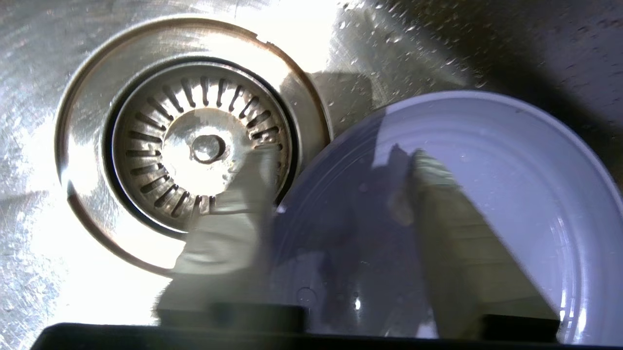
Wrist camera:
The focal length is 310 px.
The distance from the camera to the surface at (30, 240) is 144 mm.
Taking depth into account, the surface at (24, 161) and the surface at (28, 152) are 5 mm apart.
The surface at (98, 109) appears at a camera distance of 147 mm.
